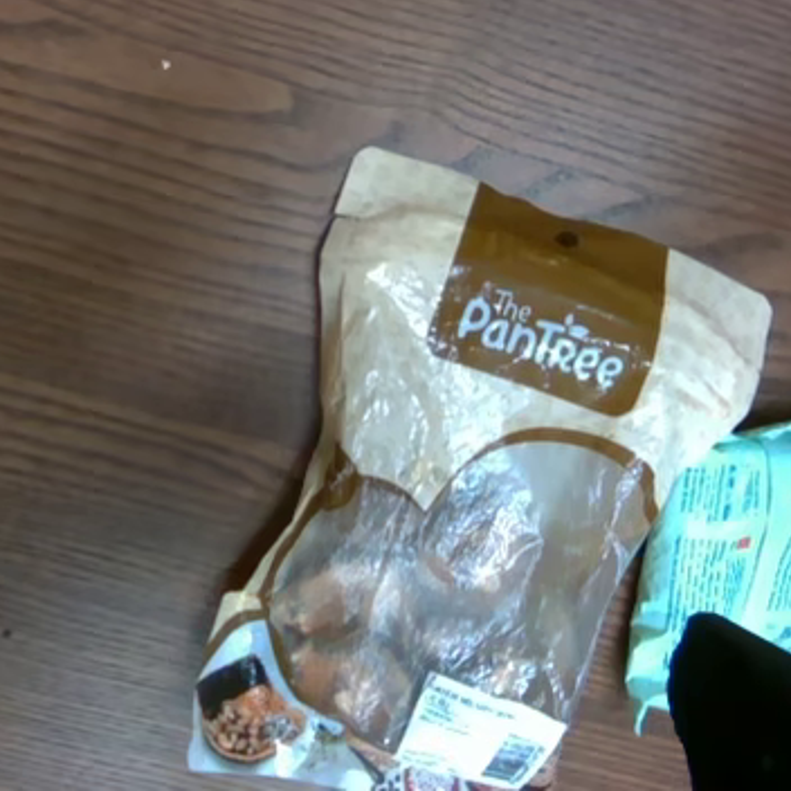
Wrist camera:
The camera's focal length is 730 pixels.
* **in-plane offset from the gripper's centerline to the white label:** 59 mm right, then 146 mm down
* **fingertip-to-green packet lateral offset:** 157 mm right
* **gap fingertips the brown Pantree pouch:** 165 mm
